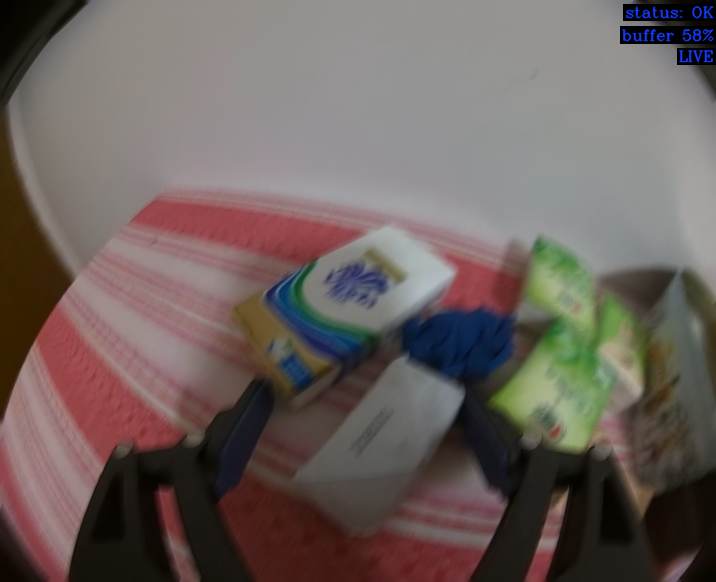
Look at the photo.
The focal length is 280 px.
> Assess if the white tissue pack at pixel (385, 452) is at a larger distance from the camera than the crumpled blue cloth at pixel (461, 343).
no
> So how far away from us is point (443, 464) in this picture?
10.0 centimetres
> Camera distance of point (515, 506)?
4.5 centimetres
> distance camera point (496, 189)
16.7 centimetres
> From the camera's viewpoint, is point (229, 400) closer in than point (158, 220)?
yes
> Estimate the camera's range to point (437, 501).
8.9 centimetres
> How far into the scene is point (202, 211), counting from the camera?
21.6 centimetres
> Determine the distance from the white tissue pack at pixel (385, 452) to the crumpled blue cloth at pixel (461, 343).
5.7 centimetres
